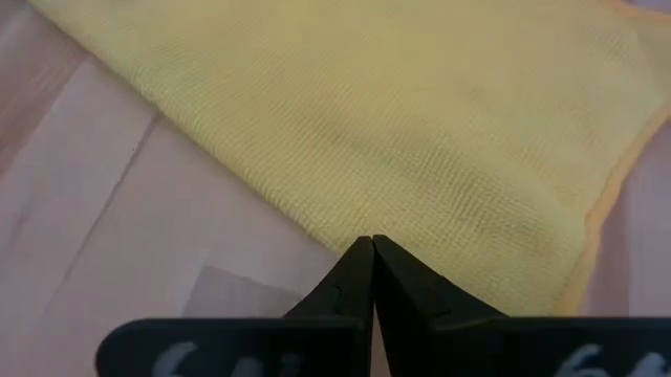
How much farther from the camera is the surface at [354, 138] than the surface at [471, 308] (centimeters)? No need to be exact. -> 6
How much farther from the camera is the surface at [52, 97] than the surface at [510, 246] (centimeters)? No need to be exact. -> 3
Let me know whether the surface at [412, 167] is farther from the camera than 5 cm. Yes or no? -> Yes.
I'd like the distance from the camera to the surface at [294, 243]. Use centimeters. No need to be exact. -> 11
